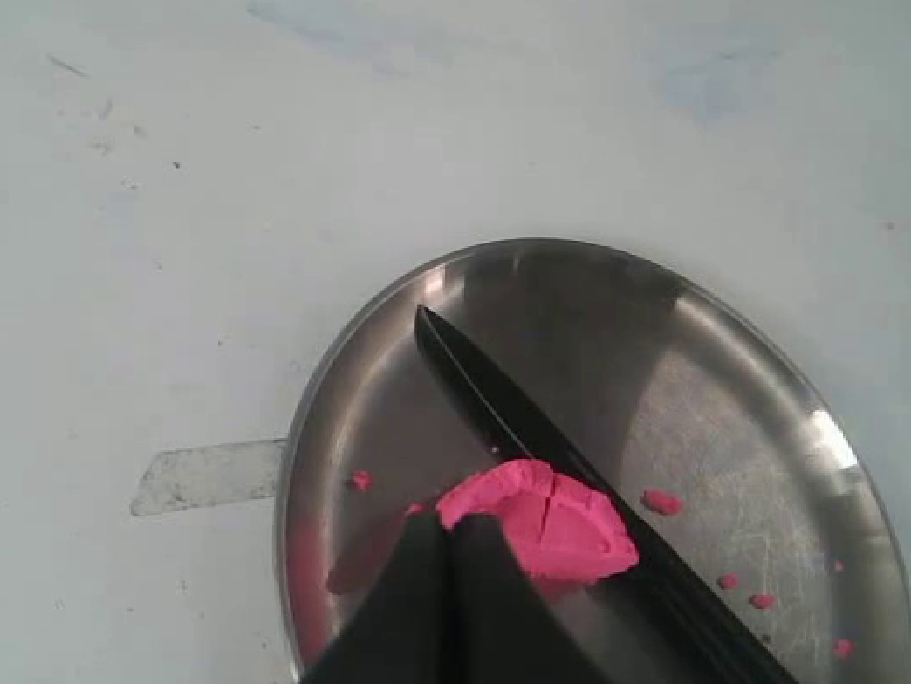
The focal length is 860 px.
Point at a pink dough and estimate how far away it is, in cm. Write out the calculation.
Position in the image: (564, 529)
Edge pixels: (466, 479), (627, 567)
Span in pixels = sqrt((627 - 466)**2 + (567 - 479)**2) = 183 px
True span ~ 6.3 cm
Depth = focal length * true span / span in pixels = 860 * 6.3 / 183 = 29.6 cm
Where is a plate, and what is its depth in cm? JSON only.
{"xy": [669, 389], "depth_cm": 37.1}
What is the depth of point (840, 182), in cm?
49.3
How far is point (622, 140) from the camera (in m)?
0.44
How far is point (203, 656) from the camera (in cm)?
26.0
